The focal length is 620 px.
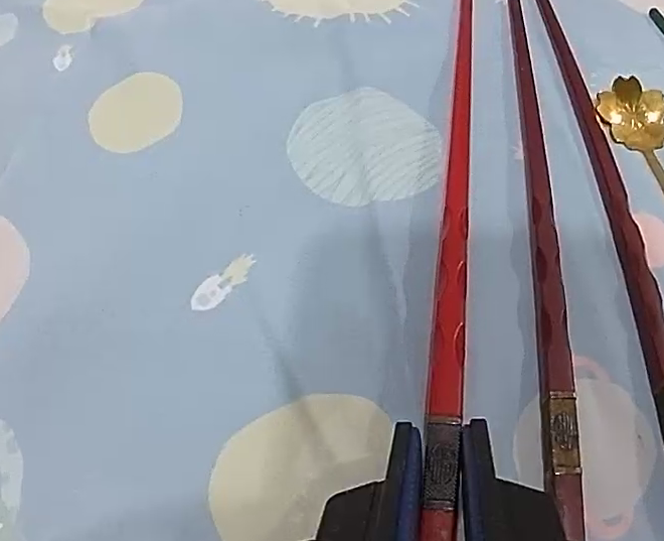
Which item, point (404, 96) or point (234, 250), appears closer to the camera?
point (234, 250)

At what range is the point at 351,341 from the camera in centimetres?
14.9

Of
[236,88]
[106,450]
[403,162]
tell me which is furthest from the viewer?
[236,88]

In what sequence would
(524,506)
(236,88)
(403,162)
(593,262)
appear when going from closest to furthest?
(524,506) → (593,262) → (403,162) → (236,88)

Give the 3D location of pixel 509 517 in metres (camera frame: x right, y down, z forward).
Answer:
(0.025, 0.036, 0.083)

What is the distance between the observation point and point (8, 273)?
16.2cm

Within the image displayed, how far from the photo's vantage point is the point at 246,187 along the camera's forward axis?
0.177 meters

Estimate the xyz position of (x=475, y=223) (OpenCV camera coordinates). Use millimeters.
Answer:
(39, -13, 167)

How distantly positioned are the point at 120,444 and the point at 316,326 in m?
0.056

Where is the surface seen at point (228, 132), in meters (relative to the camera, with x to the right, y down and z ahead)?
(-0.033, -0.043, 0.190)

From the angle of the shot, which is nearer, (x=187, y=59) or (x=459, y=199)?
(x=459, y=199)

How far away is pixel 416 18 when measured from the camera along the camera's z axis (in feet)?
0.732

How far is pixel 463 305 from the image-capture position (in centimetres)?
14.9

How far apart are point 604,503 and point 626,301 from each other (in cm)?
5.6

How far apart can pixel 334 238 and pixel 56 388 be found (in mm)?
83

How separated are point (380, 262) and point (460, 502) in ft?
0.218

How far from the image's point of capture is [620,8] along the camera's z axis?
229 millimetres

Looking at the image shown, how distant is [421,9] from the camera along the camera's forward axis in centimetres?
22.7

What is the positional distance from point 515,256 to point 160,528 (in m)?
0.112

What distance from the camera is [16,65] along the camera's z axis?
0.220 meters

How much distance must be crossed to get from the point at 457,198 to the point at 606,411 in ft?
0.236

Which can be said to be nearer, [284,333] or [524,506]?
[524,506]

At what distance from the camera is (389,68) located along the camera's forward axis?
206 millimetres
